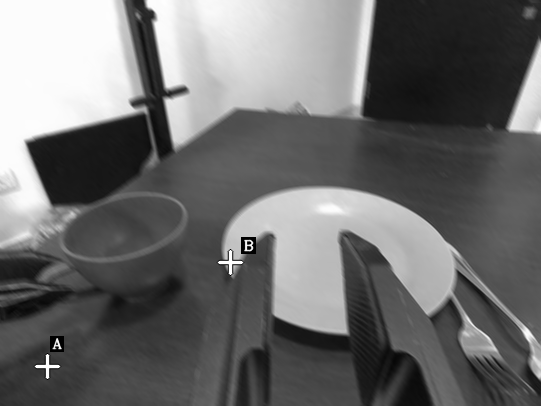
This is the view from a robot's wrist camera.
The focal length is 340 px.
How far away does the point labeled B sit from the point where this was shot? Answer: Approximately 31.5 cm
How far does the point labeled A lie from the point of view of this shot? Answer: Approximately 24.6 cm
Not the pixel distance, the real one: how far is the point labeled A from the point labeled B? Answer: Approximately 15.8 cm
